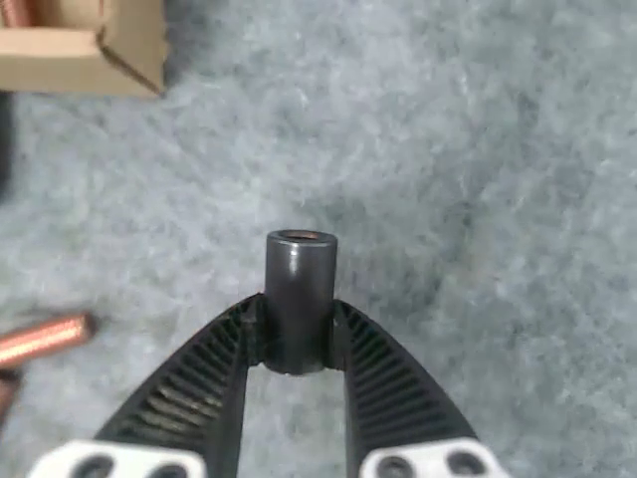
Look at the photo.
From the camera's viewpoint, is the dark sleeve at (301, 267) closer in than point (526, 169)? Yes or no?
yes
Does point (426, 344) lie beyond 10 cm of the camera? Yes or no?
yes
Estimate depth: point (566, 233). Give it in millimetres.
139 mm
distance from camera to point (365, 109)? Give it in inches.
5.4 in
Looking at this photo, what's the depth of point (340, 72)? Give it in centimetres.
13.6 cm
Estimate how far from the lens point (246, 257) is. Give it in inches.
5.5 in
